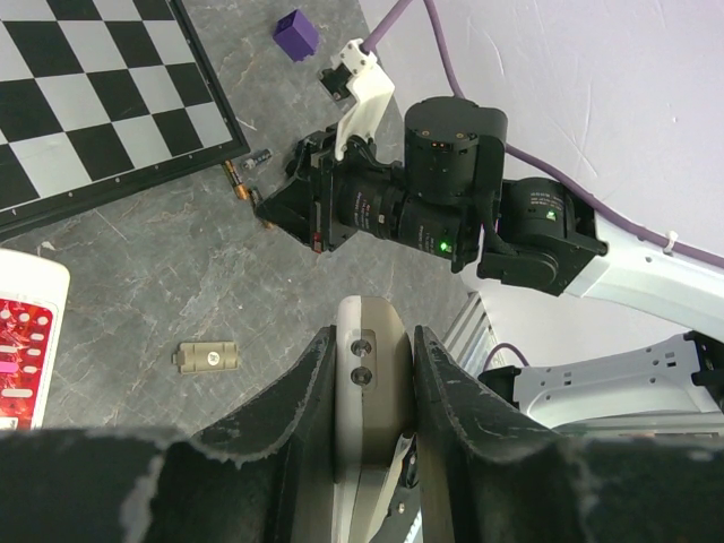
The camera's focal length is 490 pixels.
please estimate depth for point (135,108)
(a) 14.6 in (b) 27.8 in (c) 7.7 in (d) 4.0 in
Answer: (a) 14.6 in
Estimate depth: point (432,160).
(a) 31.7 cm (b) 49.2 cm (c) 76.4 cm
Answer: (a) 31.7 cm
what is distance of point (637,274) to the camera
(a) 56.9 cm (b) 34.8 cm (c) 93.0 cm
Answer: (b) 34.8 cm
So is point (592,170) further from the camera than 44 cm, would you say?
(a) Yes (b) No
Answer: (a) Yes
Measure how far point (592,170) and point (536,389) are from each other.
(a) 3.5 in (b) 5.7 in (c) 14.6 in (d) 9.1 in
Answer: (c) 14.6 in
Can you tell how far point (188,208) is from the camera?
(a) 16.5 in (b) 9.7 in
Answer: (a) 16.5 in
